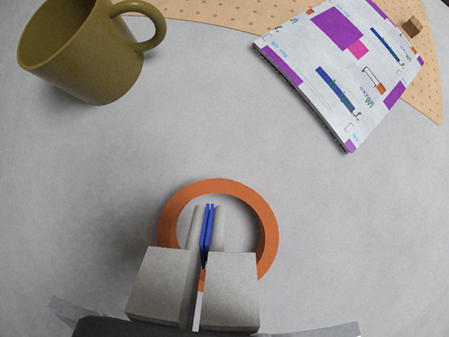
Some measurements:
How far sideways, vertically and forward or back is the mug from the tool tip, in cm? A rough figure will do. In the end effector's own frame, reaching the mug takes a move of 9 cm left, 9 cm up and 6 cm forward.
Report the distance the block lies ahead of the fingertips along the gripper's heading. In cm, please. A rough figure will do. The forward distance from the fingertips along the gripper's pointing direction to the block is 18 cm.
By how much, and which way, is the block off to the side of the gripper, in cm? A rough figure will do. I need to move sideways to line up with the block, and the move is 27 cm right.
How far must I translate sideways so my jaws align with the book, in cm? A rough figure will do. Laterally, the book lies away from the gripper tips by 12 cm right.
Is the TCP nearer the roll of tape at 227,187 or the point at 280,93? Of the roll of tape and the point at 280,93, the one the claw is nearest to is the roll of tape.
